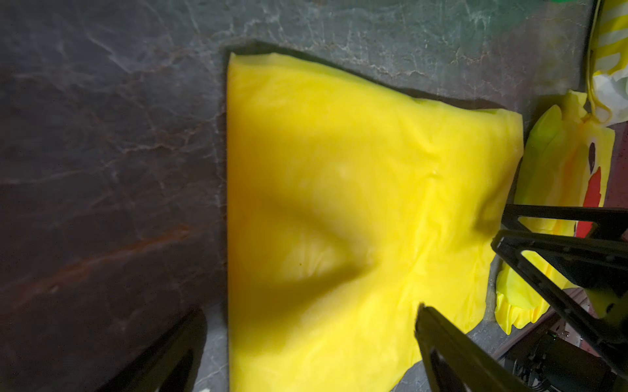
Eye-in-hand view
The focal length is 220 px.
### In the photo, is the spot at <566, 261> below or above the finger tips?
Above

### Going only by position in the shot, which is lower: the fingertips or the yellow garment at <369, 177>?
The fingertips

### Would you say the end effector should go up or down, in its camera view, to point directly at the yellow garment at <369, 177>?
Up

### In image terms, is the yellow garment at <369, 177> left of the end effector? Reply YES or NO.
NO

